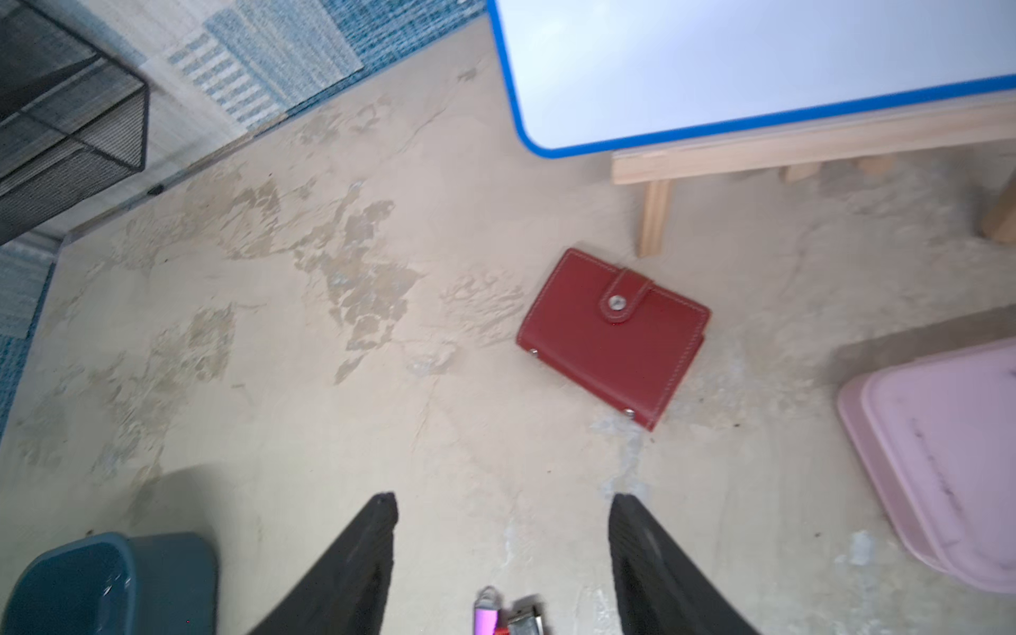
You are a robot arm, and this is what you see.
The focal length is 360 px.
[request] Set the gripper width for the red wallet: how wide is it?
[reply] The red wallet has a width of 4 in.
